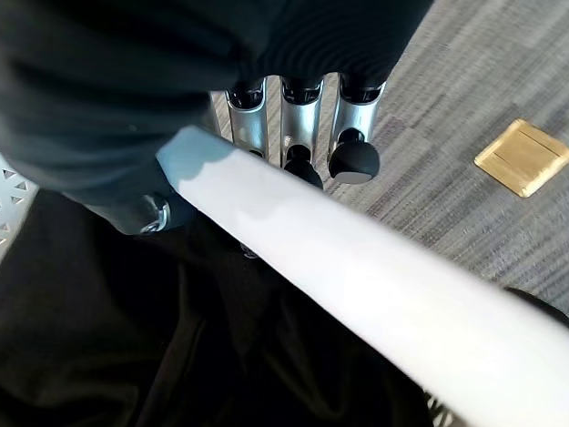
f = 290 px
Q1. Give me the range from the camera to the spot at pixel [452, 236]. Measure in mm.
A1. About 624mm.

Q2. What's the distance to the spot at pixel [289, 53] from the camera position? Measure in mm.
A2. About 71mm.

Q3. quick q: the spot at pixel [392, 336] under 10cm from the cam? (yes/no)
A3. Yes.

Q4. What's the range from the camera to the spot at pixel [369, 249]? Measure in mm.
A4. About 64mm.

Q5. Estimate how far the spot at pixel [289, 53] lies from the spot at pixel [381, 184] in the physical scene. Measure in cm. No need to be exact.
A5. About 67cm.

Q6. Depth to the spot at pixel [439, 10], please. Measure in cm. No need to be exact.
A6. About 69cm.

